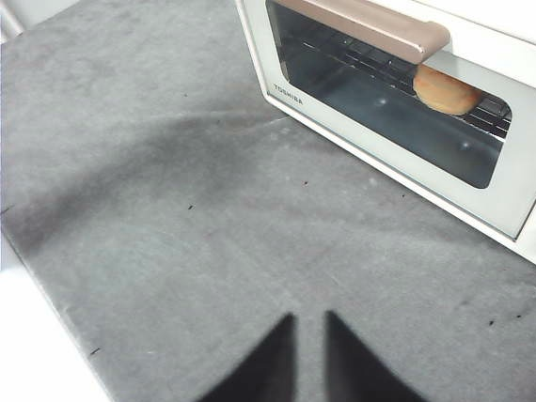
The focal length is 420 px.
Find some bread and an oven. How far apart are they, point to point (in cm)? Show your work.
Bread: at (447, 92), depth ≈ 29.9 cm
Oven: at (527, 203), depth ≈ 29.4 cm
Gap in the image plane ≈ 9.5 cm
Depth gap = 29.9 - 29.4 = 0.5 cm
Distance = √(gap in the image plane² + depth gap²) = √(9.5² + 0.5²) = 9.5 cm
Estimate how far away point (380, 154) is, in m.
0.40
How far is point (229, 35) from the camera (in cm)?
59.3
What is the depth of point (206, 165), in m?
0.47
